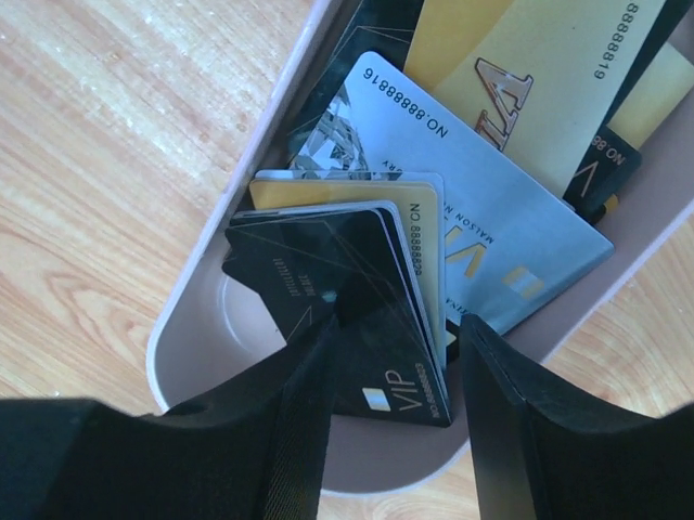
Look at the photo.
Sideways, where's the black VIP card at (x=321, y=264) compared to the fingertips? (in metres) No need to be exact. Just about 0.02 metres to the left.
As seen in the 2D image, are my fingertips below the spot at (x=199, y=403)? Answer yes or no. No.
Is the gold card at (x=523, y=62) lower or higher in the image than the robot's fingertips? The gold card at (x=523, y=62) is higher in the image.
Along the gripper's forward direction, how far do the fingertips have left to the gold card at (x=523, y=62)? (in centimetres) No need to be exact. Still 3 centimetres.
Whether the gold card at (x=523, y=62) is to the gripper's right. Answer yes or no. Yes.
